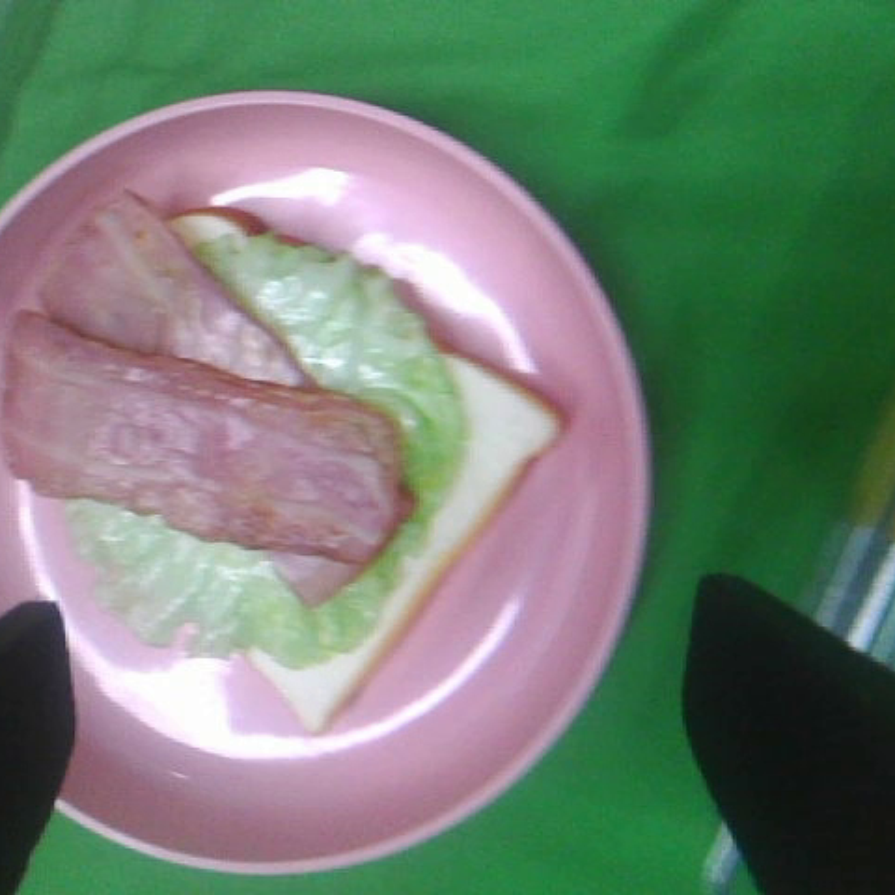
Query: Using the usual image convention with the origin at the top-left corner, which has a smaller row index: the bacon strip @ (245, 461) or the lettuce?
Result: The lettuce
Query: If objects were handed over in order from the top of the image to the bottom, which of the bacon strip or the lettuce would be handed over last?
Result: The bacon strip
